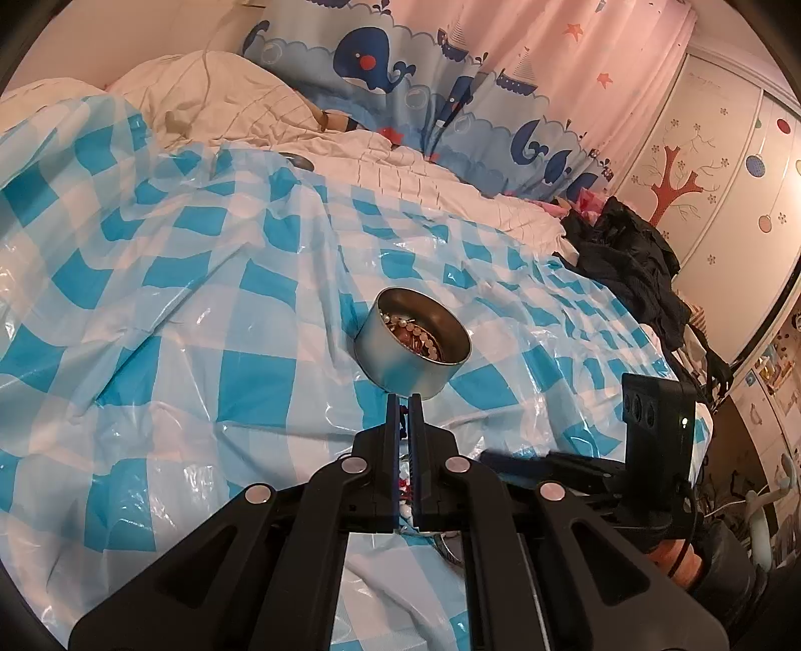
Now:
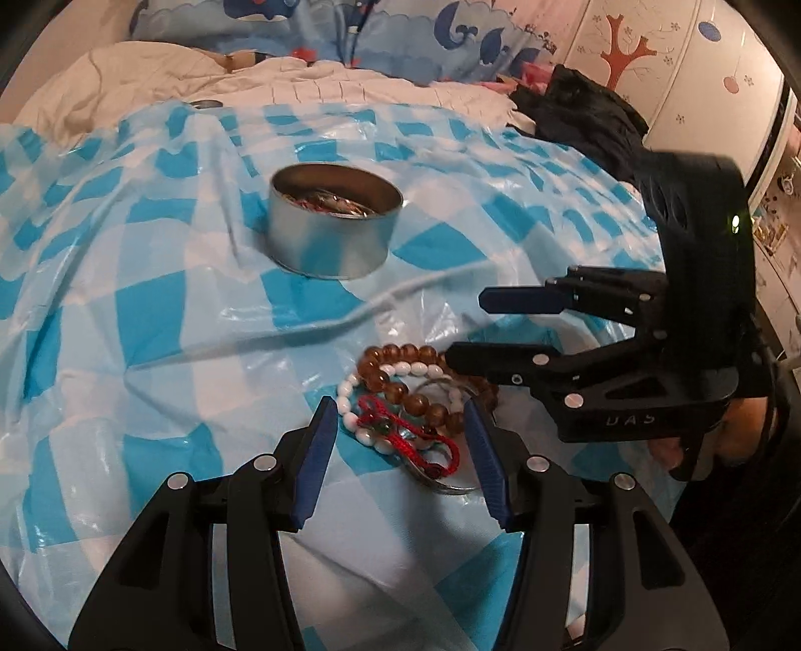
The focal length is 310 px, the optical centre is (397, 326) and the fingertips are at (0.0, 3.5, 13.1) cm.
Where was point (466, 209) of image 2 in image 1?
[510, 356]
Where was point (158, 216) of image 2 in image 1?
[269, 292]
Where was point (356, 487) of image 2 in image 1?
[407, 553]
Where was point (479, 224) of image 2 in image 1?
[517, 371]
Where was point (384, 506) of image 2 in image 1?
[423, 568]
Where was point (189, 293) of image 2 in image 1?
[297, 382]
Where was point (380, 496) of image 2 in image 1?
[423, 561]
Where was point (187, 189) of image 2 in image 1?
[290, 267]
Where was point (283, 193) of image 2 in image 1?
[383, 314]
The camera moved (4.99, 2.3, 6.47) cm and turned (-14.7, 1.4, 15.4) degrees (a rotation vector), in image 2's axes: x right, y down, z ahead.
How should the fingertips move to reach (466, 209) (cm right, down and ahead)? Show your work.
In image 1: (510, 356)
Lens distortion: too large to triangulate
Depth ≈ 26.6 cm
Right of the camera ≈ 6.3 cm
Down from the camera ≈ -10.8 cm
Offset = (right, down, depth) - fingertips = (6.3, -10.8, 26.6) - (0.0, 3.5, 13.1) = (6.3, -14.3, 13.5) cm
Between the fingers? no
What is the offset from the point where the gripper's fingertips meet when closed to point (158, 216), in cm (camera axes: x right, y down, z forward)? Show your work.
In image 1: (269, 292)
Lens distortion: too large to triangulate
Depth ≈ 16.8 cm
Right of the camera ≈ -17.9 cm
Down from the camera ≈ -8.2 cm
Offset = (right, down, depth) - fingertips = (-17.9, -8.2, 16.8) - (0.0, 3.5, 13.1) = (-17.9, -11.7, 3.7) cm
Between the fingers? no
